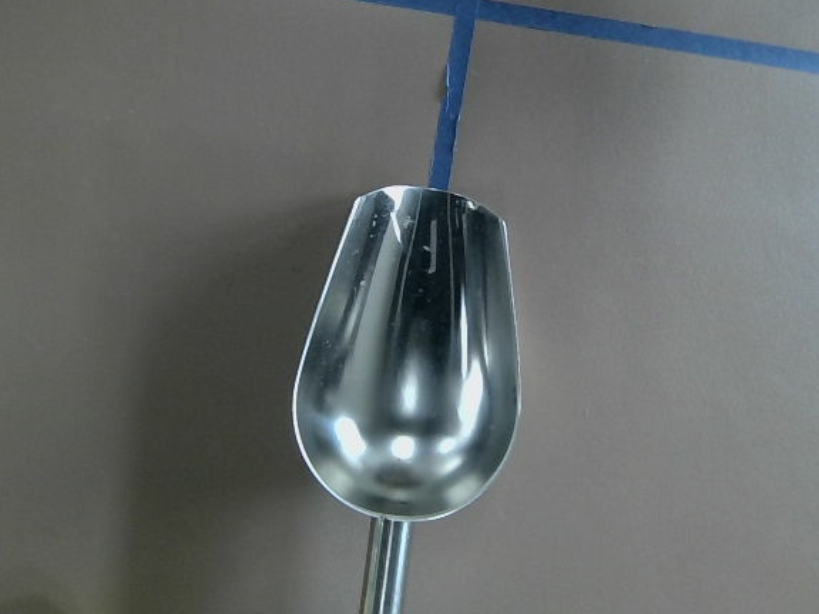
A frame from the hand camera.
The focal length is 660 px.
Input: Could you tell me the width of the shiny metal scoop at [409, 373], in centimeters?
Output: 9.8 centimeters.
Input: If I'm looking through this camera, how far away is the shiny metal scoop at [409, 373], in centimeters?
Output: 29.2 centimeters.
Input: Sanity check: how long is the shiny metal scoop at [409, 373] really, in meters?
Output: 0.146 meters.
